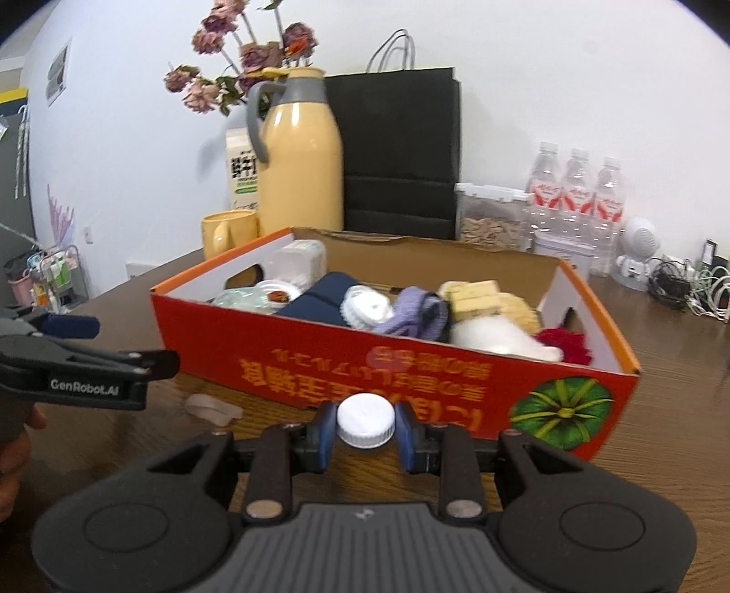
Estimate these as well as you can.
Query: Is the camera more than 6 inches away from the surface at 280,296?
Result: yes
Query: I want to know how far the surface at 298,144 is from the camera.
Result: 16.9 inches, roughly.
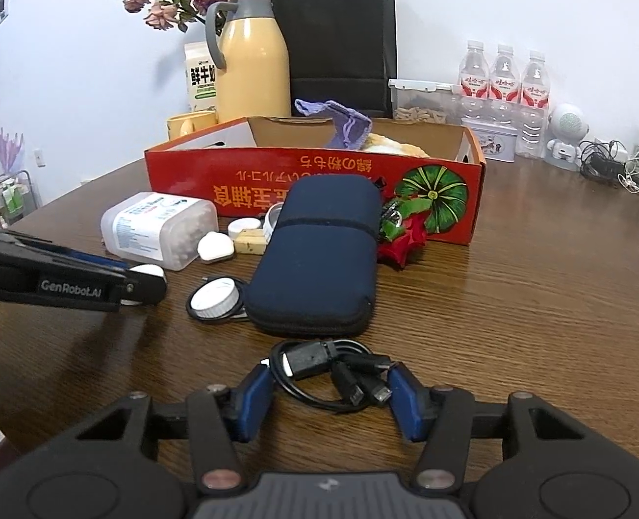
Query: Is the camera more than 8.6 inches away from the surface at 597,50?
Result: yes
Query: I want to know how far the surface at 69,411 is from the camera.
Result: 5.8 inches, roughly.
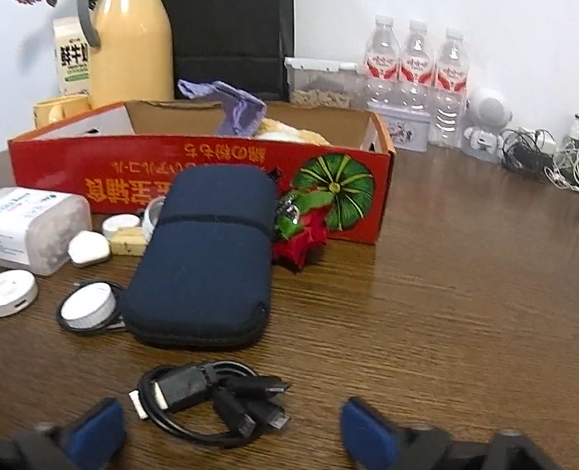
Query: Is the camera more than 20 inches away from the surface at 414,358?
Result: no
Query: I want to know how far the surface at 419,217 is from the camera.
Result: 14.5 inches, roughly.
